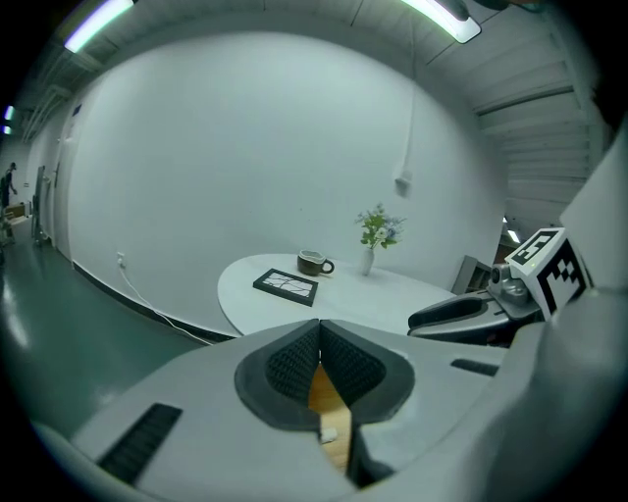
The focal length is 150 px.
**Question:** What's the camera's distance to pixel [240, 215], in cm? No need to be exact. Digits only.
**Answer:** 68

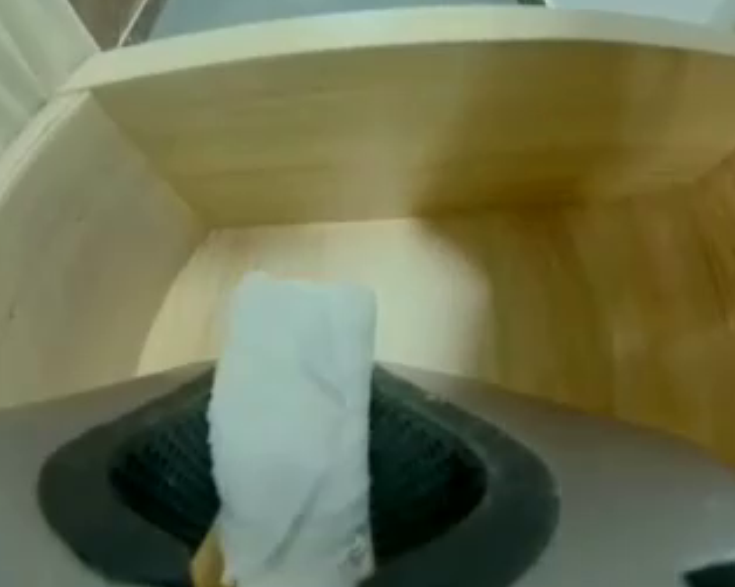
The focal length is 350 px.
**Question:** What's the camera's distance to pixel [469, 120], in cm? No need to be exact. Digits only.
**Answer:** 10

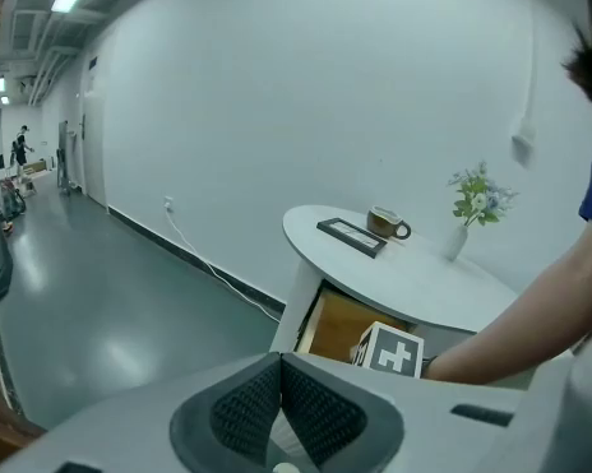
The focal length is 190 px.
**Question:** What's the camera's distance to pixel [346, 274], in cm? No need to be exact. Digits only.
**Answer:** 31

